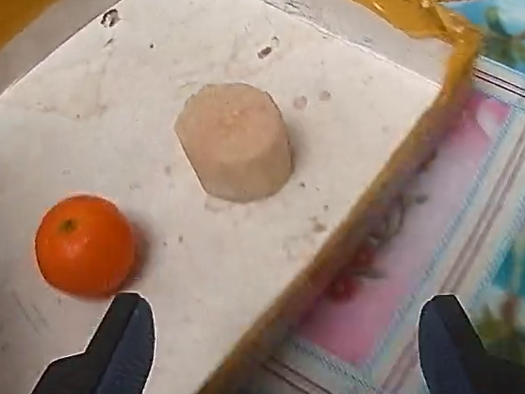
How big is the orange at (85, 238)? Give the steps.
True span ≈ 3.3 cm
Endpoints: (85, 195), (85, 296)
Apparent span = 296 - 195 = 101 px
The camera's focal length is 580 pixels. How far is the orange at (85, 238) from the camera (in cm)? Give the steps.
Depth = focal length × true span / apparent span = 580 × 3.3 / 101 = 19.0 cm
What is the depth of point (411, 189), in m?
0.21
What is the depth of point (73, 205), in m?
0.18
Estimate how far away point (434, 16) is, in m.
0.21
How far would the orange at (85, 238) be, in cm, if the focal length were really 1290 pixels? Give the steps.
Depth = focal length × true span / apparent span = 1290 × 3.3 / 101 = 42.1 cm
